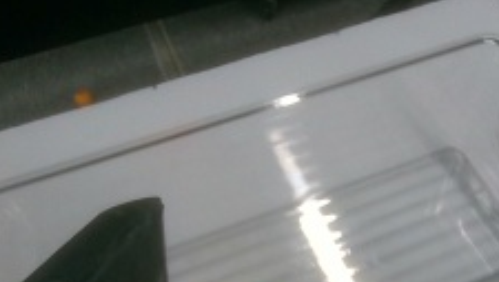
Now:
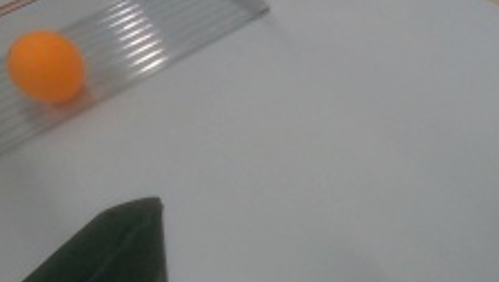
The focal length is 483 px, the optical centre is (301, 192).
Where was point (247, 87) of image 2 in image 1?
out of view
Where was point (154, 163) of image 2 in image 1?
out of view
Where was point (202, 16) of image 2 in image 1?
[459, 269]
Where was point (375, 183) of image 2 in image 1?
out of view
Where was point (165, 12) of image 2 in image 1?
[402, 238]
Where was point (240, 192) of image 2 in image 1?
out of view
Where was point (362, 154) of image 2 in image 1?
out of view
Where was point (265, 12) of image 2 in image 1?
out of view
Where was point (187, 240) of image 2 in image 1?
out of view
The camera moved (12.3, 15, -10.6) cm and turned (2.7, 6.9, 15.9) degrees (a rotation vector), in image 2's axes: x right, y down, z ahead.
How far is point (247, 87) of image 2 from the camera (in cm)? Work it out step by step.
In image 1: out of view, so can't triangulate
Depth ≈ 28.9 cm
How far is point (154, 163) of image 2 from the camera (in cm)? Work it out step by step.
In image 1: out of view, so can't triangulate
Depth ≈ 25.9 cm
